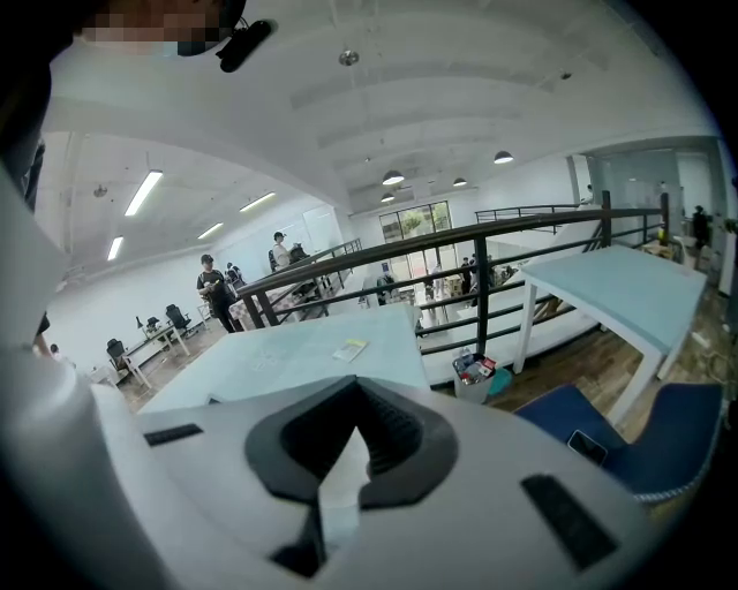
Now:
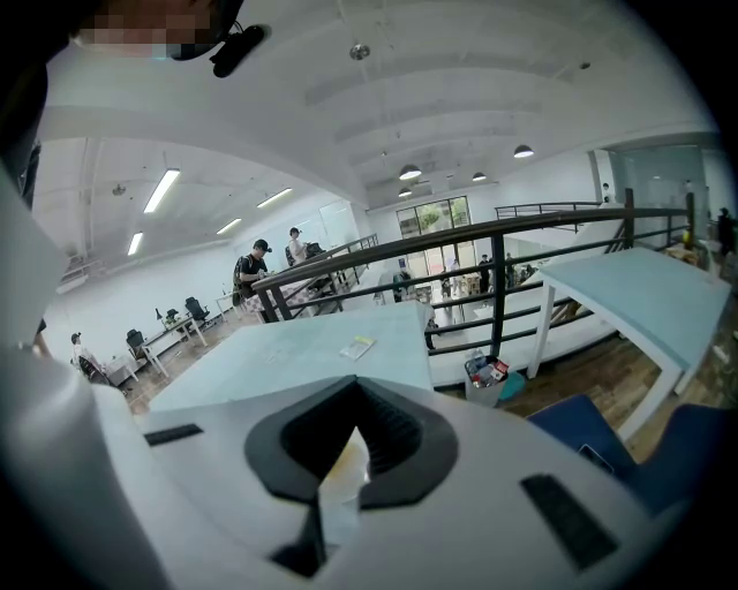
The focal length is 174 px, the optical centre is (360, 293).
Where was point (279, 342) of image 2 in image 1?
[269, 348]
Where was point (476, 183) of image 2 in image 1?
[457, 188]
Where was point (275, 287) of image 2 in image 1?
[260, 292]
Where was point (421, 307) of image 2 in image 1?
[410, 308]
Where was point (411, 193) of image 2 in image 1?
[393, 198]
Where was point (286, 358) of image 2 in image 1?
[277, 364]
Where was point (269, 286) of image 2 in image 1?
[254, 291]
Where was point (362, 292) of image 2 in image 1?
[347, 296]
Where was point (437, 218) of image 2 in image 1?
[419, 223]
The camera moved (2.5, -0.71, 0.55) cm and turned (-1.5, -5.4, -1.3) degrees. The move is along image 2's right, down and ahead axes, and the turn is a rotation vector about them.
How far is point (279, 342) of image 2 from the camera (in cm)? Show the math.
Match in image 1: (269, 348)
Lens distortion: too large to triangulate
Estimated depth ≈ 73.9 cm
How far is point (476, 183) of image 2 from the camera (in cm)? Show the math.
Match in image 1: (457, 188)
Lens distortion: too large to triangulate
Estimated depth ≈ 466.0 cm
